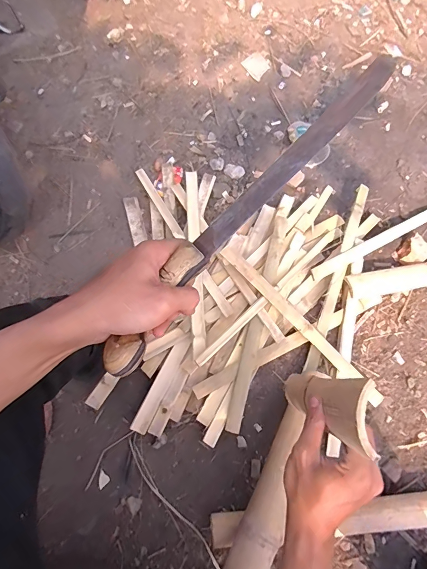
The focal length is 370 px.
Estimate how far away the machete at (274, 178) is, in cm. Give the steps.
Edges: (382, 56), (105, 370)
True span ≈ 39.1 cm
Span in pixels = √((382 - 105)² + (370 - 56)²) = 419 px
Depth = focal length · true span / span in pixels = 370 · 39.1 / 419 = 34.5 cm
